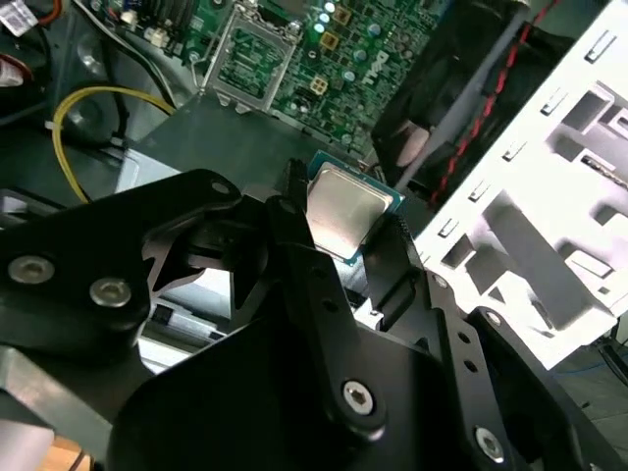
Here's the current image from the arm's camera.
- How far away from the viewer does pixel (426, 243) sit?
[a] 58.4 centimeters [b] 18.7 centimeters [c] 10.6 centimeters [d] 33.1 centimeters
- b
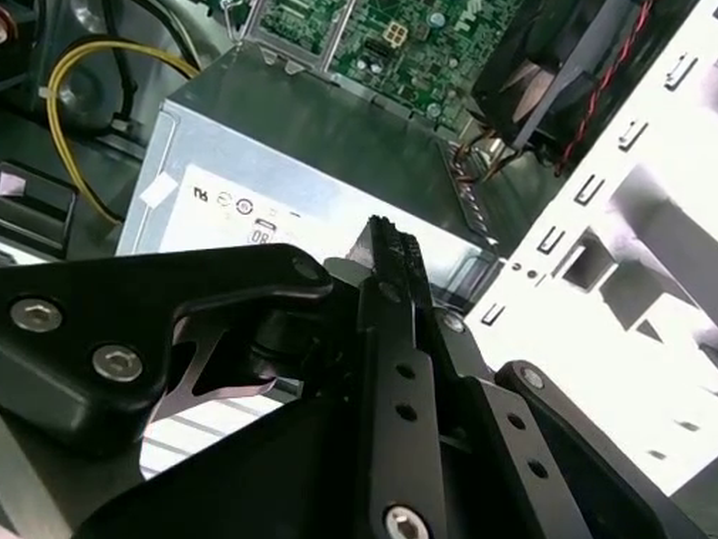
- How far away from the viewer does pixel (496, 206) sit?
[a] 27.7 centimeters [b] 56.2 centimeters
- a
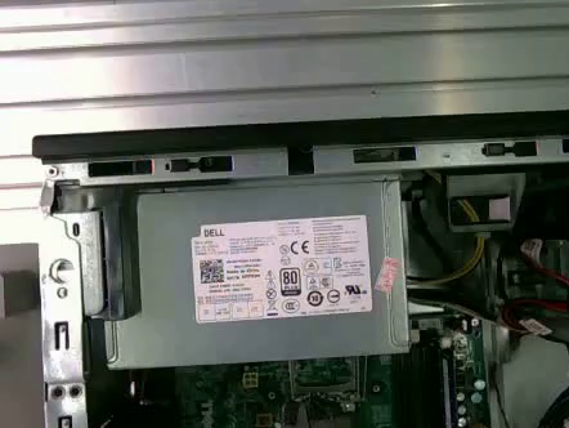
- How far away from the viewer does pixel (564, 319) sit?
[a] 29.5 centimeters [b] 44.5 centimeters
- a
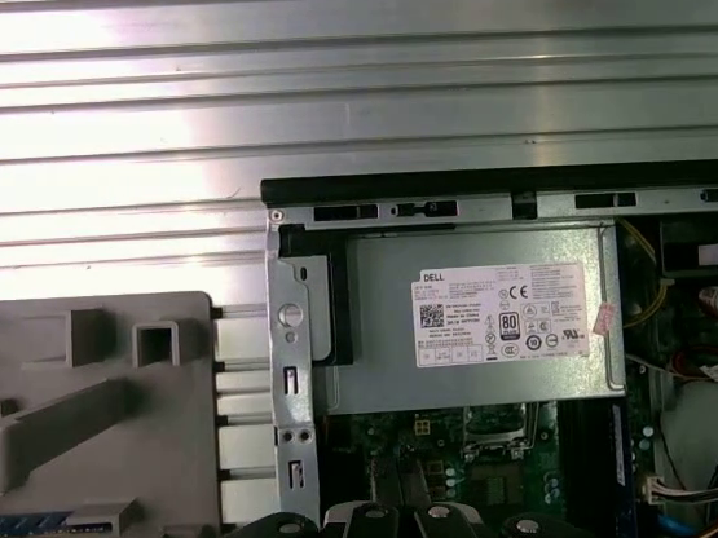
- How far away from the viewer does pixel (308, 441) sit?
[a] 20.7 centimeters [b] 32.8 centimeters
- a
